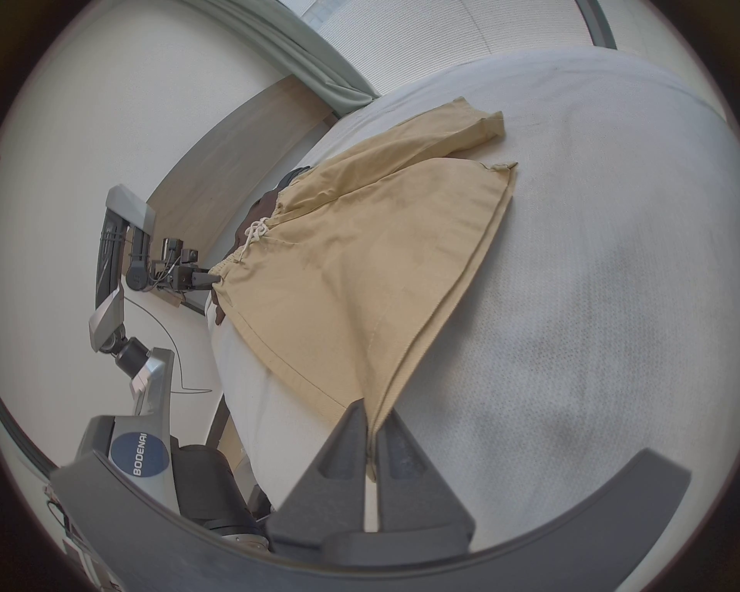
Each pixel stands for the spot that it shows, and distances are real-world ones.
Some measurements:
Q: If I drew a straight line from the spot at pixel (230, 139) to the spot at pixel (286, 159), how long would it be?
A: 32.7 cm.
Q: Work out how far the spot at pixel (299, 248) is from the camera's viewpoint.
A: 26.2 cm.
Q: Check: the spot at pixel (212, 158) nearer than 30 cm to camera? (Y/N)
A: N.
